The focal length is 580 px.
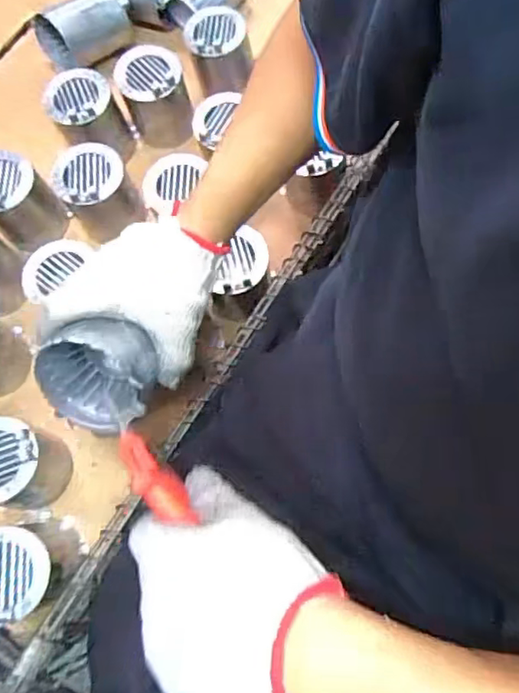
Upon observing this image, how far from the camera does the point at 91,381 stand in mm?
530

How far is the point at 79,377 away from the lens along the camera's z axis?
1.727ft

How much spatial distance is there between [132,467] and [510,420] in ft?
0.774

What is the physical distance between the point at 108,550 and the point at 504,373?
47.7 centimetres

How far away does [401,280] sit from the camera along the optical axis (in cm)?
30.5

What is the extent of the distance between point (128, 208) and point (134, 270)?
0.291 m

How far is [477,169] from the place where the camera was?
8.93 inches

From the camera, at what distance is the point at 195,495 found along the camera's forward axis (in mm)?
397

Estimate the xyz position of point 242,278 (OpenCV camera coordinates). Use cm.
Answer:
(-1.8, -7.9, 65.9)

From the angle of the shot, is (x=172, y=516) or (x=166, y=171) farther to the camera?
(x=166, y=171)

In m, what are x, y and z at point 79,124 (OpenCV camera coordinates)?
(-0.228, -0.287, 0.745)

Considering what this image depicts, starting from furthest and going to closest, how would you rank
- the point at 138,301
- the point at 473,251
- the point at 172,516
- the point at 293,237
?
the point at 293,237
the point at 138,301
the point at 172,516
the point at 473,251

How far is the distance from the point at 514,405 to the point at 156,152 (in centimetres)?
73.0

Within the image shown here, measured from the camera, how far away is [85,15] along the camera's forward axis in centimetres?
82.7

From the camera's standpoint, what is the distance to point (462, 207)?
9.48 inches

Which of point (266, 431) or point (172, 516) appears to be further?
point (266, 431)

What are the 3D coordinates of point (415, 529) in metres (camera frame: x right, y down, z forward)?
(0.093, 0.107, 0.347)

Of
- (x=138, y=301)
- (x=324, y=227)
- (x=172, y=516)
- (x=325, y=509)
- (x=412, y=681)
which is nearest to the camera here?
(x=412, y=681)

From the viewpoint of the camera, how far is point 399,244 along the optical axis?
0.308 meters

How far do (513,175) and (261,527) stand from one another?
24.5cm

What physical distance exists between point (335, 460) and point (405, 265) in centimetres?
16.0

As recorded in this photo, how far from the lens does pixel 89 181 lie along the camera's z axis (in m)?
0.709

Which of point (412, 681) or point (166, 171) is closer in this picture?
point (412, 681)
